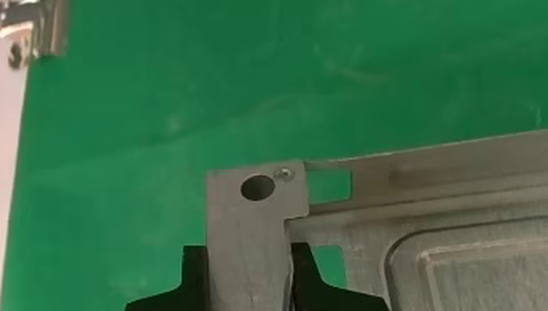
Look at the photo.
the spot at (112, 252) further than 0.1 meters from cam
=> yes
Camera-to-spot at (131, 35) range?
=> 0.340 meters, roughly.
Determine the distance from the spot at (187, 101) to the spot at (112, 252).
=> About 0.075 meters, straight-line.
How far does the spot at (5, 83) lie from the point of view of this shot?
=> 0.509 meters or so.
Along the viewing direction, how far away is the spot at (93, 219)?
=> The camera is 0.299 meters from the spot at (93, 219).
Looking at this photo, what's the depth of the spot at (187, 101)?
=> The spot at (187, 101) sits about 0.310 meters away.
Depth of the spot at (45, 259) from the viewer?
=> I'd estimate 0.298 meters.
